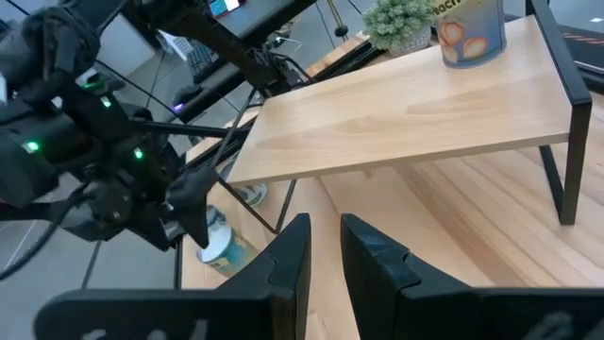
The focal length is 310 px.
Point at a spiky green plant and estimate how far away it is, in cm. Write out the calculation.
Position in the image: (397, 18)
Opposite edges: (365, 25), (427, 25)
Size in pixels = 427 - 365 = 62 px
True size ~ 12.5 cm
Depth = focal length * true size / size in pixels = 310 * 12.5 / 62 = 62.5 cm
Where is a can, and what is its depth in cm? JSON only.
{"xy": [470, 20], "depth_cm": 31.7}
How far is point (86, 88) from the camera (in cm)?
29.9
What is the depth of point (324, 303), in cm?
41.3
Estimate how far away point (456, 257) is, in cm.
36.7
